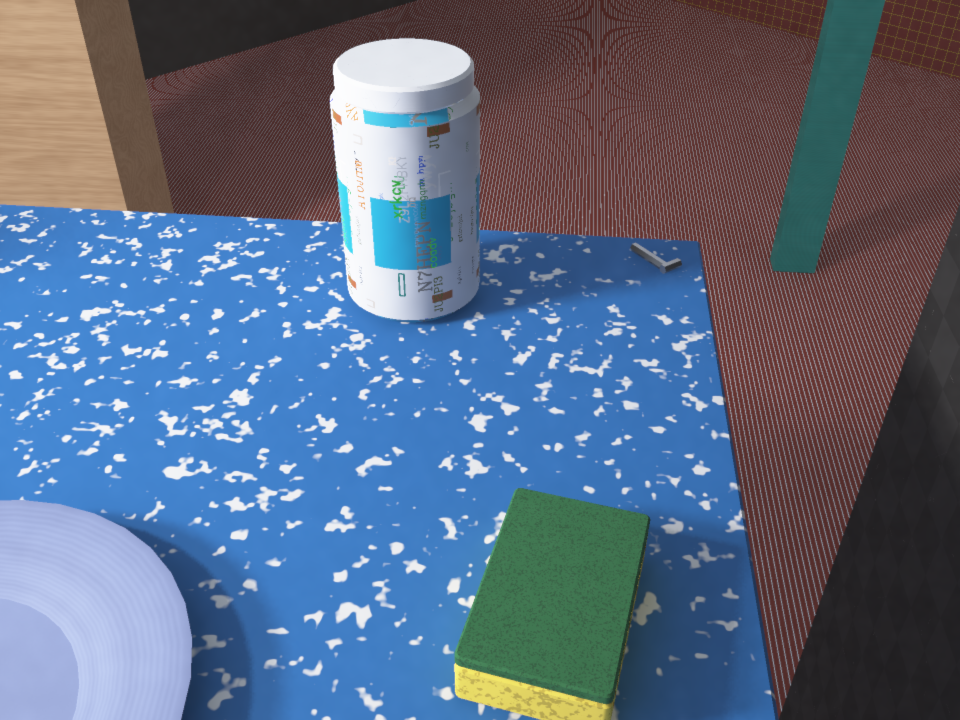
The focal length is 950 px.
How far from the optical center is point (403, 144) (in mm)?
508

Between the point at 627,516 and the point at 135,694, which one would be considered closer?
the point at 135,694

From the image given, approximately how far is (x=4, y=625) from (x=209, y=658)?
0.090 metres

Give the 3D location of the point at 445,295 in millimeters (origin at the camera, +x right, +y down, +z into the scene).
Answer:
(-21, -39, 574)

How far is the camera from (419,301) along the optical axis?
0.570 m

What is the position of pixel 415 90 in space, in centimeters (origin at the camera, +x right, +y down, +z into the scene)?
(-3.4, -14.0, 49.5)

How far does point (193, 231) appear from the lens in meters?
0.673

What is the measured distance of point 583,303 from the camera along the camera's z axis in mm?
604

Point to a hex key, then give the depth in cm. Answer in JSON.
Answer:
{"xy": [655, 259], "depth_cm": 63.6}

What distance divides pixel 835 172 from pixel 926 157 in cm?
82.8

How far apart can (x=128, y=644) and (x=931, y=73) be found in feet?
11.183

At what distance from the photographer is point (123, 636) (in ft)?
1.282

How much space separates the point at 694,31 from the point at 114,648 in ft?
11.485

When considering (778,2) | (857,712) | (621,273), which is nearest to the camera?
(621,273)

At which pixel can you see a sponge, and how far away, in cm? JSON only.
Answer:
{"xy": [553, 609], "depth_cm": 38.1}

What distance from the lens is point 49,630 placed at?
1.316 feet

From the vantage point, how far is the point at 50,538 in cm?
43.0

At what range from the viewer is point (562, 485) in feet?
1.561

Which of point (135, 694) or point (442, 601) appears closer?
point (135, 694)
